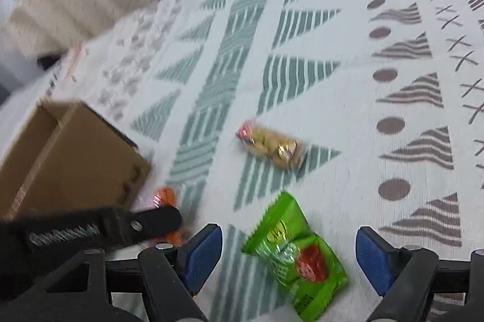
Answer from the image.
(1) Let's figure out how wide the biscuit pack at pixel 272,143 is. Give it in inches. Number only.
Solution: 0.8
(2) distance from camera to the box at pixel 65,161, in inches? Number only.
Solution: 8.3
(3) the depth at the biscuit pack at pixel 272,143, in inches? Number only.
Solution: 8.6
